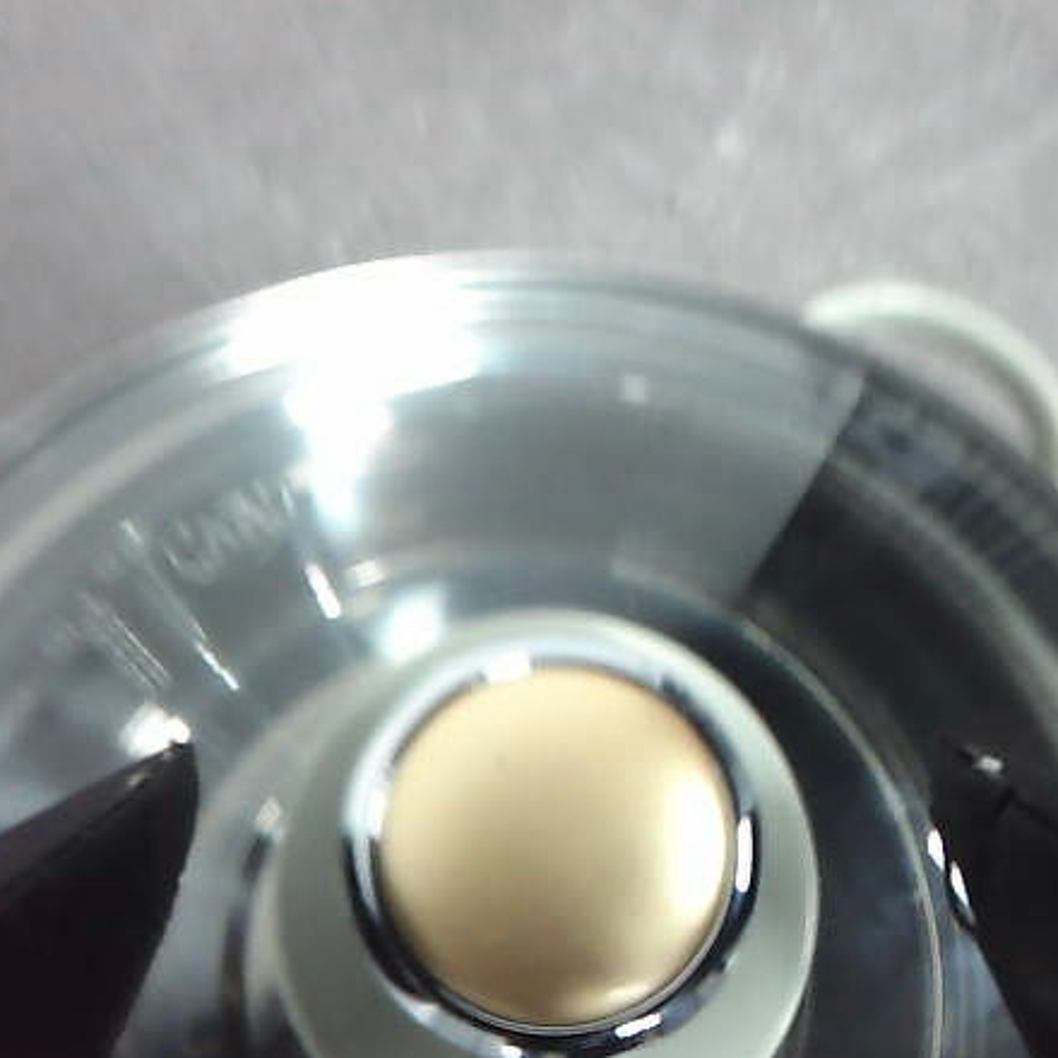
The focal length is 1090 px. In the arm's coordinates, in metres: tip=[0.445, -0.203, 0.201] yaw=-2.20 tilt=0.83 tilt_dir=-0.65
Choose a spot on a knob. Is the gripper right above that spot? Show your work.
Knob: at (554, 852)
Where the gripper would land: (565, 772)
Error right in the image: about 0.000 m
Error up in the image: about -0.011 m
Image right, in the arm's axes = (cos(yaw), sin(yaw)) = (cos(-2.20), sin(-2.20)) = (-0.589, -0.808)
Image up, in the arm's axes = (-sin(yaw), cos(yaw)) = (0.808, -0.589)
Move = error right * image right + error up * image up = 0.000 * (-0.589, -0.808) + (-0.011) * (0.808, -0.589) = (-0.009, 0.006) m
Target = tip + move = (0.445, -0.203) + (-0.009, 0.006) = (0.436, -0.197) m
Length of the move = sqrt((-0.009)^2 + 0.006^2) = 0.011 m
Lined up (within 0.02 m)? 0.011 < 0.02, so yes
